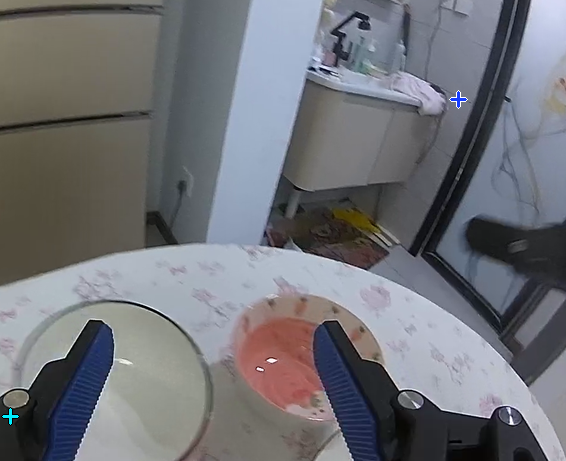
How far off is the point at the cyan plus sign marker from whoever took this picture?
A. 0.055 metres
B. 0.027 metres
A
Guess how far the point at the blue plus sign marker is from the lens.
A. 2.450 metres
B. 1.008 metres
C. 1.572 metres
C
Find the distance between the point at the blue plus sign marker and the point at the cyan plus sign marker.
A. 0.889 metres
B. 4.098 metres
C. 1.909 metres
C
